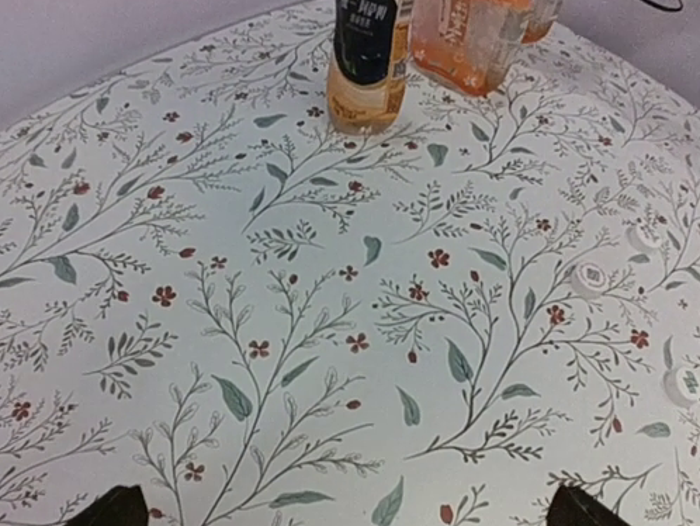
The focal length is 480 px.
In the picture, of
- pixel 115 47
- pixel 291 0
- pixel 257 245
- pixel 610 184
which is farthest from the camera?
pixel 291 0

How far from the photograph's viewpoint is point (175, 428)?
258 millimetres

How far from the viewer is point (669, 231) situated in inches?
15.35

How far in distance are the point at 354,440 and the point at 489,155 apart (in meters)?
0.29

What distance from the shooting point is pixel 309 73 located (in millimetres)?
493

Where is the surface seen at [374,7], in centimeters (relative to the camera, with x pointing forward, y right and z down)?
(32.4, 1.9, -19.1)

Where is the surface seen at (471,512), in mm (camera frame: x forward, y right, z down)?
(239, 69, 140)

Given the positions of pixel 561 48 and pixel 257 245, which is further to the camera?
pixel 561 48

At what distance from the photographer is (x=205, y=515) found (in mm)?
229

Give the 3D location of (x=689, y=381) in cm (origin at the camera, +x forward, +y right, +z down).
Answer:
(29.4, 25.8, 8.8)

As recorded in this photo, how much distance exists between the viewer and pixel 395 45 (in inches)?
13.97

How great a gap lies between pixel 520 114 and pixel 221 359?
1.284ft

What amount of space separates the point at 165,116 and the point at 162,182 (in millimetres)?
99

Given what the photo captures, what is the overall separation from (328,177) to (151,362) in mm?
203

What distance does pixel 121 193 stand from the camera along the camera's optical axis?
0.37m

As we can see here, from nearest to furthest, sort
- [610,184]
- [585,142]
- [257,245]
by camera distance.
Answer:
[257,245]
[610,184]
[585,142]

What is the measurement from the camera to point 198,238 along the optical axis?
346mm

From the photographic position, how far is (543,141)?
0.45m

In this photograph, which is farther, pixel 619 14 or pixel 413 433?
pixel 619 14

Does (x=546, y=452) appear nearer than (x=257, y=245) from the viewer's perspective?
Yes

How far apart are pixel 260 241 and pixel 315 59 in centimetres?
27.3

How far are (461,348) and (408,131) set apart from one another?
22.5 centimetres

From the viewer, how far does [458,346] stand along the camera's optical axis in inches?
11.98
